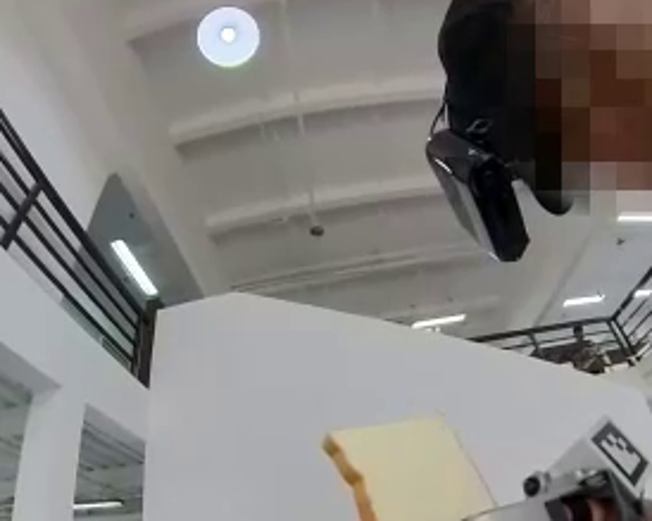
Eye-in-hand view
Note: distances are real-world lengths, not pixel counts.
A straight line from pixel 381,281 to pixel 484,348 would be 14.0 ft long.
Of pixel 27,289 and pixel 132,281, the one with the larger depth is pixel 132,281.
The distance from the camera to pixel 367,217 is 19.9 ft.
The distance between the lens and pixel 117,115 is 10.5 ft.
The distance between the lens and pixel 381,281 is 22.8 ft.
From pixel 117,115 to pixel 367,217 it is 12.9 ft.
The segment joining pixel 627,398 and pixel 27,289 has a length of 13.8 ft.
